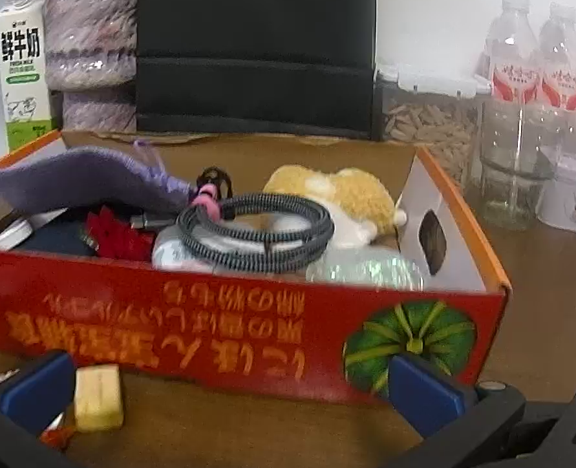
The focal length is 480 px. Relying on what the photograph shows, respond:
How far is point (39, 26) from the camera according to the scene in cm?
52.1

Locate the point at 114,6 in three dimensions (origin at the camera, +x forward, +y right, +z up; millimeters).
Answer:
(483, -193, 264)

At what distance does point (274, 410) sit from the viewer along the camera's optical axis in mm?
221

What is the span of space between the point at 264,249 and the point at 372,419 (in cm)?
10.4

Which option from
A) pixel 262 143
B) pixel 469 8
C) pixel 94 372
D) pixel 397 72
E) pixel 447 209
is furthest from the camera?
pixel 469 8

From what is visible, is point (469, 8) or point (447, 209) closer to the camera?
point (447, 209)

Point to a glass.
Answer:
[514, 175]

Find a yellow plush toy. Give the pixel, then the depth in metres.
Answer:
(337, 188), 0.346 metres

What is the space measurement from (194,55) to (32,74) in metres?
0.245

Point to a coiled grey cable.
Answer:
(256, 220)

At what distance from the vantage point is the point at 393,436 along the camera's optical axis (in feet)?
0.686

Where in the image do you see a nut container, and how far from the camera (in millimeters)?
[427,123], 462 millimeters

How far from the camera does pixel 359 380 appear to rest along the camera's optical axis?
216mm

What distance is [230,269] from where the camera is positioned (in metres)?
0.241

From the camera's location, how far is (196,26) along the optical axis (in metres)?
0.471

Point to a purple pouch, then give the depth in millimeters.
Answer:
(85, 178), 284 millimeters

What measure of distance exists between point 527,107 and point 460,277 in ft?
1.030

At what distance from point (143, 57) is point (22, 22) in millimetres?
202

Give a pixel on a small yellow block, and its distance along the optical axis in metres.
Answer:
[99, 398], 0.202 metres

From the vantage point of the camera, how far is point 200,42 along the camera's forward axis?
0.478 meters

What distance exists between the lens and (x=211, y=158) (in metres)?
0.417

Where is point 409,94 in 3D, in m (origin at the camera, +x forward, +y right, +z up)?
(0.454, 0.123, 0.137)

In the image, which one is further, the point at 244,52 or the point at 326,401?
the point at 244,52
